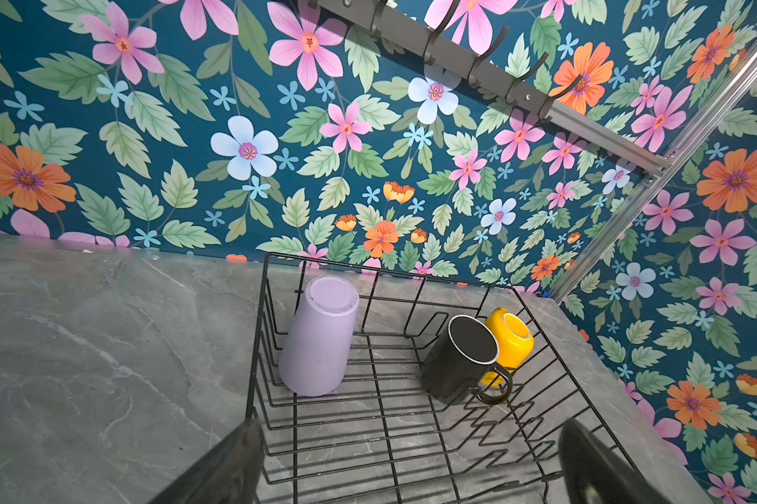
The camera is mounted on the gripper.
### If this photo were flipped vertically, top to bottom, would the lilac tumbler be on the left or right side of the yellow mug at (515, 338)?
left

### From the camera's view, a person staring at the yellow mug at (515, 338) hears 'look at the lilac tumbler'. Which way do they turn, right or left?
left

